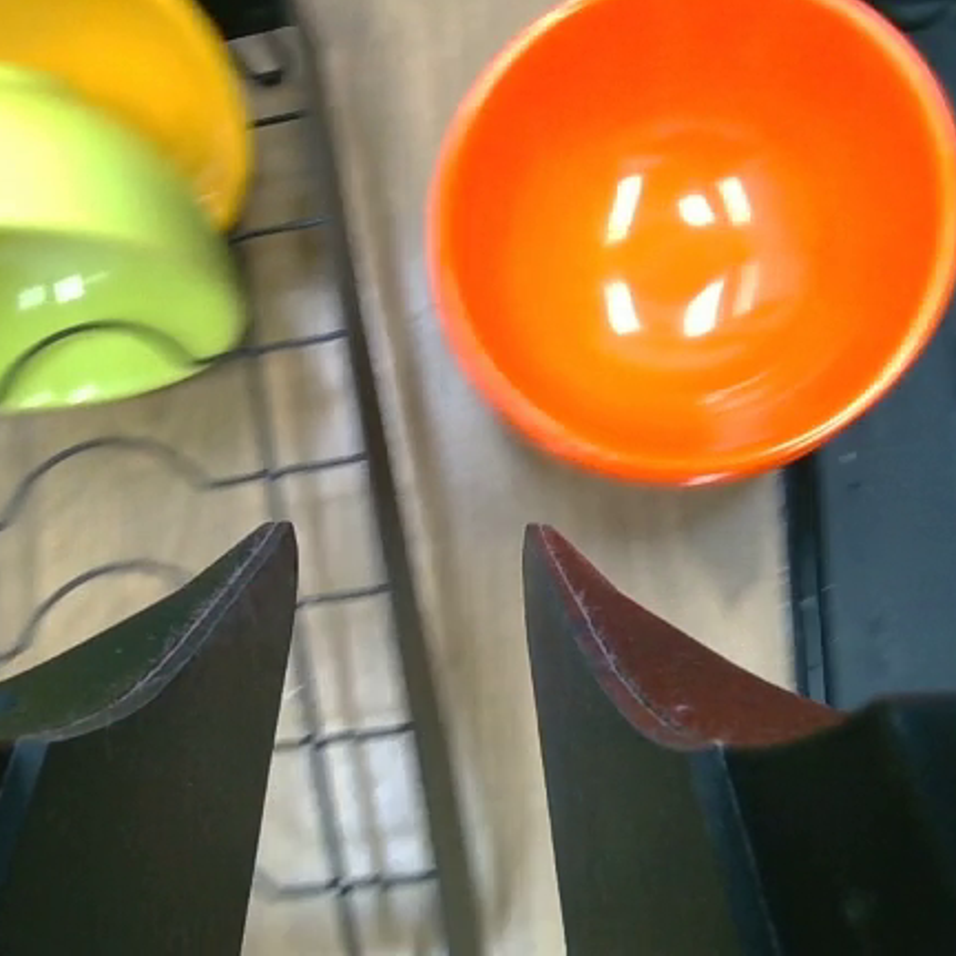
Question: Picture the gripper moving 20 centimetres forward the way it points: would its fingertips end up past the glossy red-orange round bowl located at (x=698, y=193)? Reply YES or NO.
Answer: YES

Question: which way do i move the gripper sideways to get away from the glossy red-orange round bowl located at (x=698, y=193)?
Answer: left

